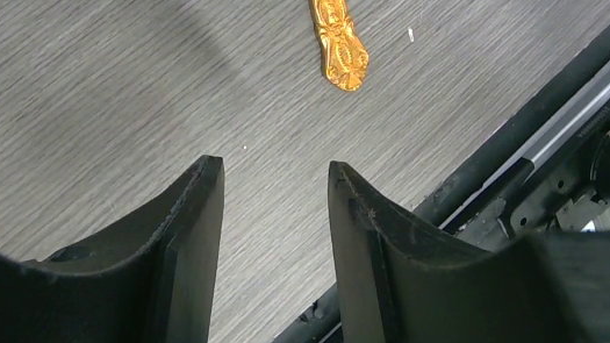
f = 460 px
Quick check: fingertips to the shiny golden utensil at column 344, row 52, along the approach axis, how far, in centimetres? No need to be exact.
Only counting the approach direction, the shiny golden utensil at column 344, row 52 is forward of the fingertip plane by 9 centimetres.

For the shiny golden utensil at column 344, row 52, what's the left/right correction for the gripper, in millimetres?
Laterally, the shiny golden utensil at column 344, row 52 lies away from the gripper tips by 35 millimetres to the right.

